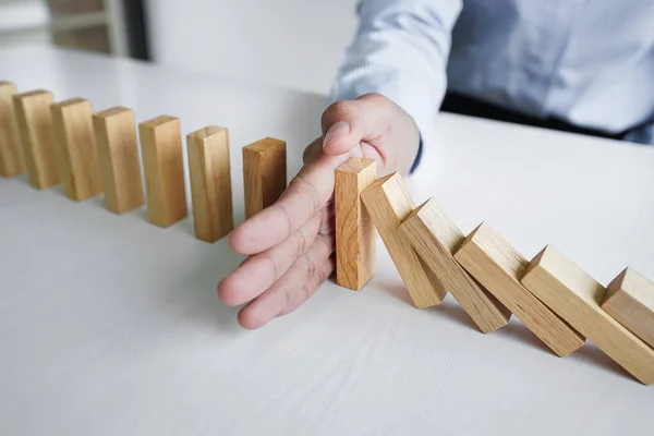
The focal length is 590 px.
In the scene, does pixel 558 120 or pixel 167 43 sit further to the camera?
pixel 167 43

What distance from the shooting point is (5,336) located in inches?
16.7

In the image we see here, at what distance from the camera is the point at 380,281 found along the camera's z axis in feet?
1.64

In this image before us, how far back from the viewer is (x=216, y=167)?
0.55 meters

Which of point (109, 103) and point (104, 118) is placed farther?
point (109, 103)

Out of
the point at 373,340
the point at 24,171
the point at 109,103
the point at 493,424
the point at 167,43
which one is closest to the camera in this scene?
the point at 493,424

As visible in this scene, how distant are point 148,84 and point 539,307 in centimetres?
86

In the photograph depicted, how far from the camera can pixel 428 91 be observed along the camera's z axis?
786mm

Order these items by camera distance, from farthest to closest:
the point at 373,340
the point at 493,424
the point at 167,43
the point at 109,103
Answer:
the point at 167,43 > the point at 109,103 > the point at 373,340 > the point at 493,424

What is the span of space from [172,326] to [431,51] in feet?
2.04

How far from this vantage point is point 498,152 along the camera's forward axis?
77 centimetres

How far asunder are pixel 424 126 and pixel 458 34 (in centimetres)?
44

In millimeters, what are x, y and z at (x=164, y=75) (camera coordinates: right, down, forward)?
(-311, -272, 1118)

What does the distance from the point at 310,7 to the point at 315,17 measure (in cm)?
5

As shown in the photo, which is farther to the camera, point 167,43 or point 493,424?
point 167,43

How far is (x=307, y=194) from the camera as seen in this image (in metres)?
0.44

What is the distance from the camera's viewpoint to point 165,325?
0.44m

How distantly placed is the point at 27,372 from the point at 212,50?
9.18 feet

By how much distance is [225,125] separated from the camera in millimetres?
865

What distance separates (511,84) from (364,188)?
680 mm

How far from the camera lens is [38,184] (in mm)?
678

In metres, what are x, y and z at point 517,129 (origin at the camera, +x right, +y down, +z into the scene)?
(0.28, -0.13, 0.86)

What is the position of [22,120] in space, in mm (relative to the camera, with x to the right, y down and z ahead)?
(-345, -110, 663)
